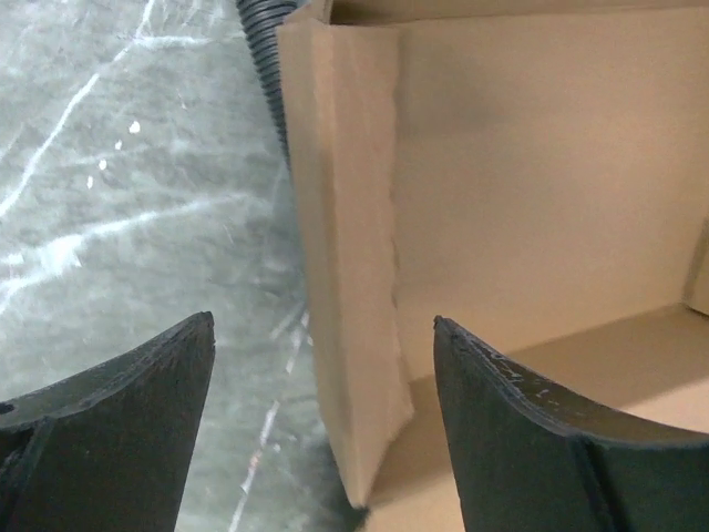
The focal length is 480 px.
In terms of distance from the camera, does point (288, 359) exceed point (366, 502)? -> yes
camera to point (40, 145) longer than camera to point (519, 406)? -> yes
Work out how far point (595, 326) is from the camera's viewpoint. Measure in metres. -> 0.294 m
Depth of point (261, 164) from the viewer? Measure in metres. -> 0.221 m
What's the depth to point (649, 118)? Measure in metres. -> 0.252 m
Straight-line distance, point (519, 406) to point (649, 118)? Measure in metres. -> 0.234 m
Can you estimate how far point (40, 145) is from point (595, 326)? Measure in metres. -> 0.306 m
